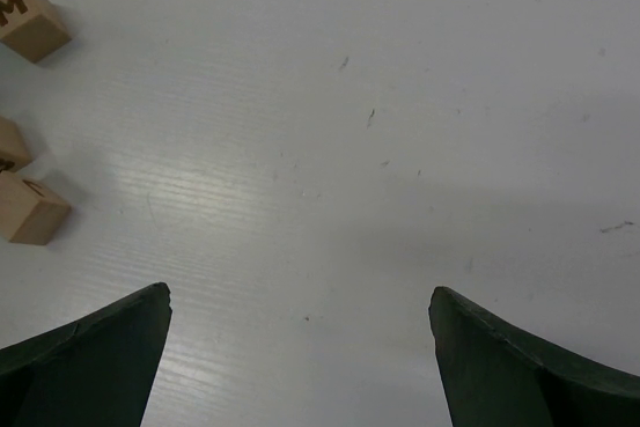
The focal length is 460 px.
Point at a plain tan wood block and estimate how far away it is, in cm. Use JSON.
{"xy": [19, 206], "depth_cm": 24.6}
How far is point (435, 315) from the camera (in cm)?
14.4
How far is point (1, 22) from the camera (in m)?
0.255
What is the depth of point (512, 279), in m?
0.250
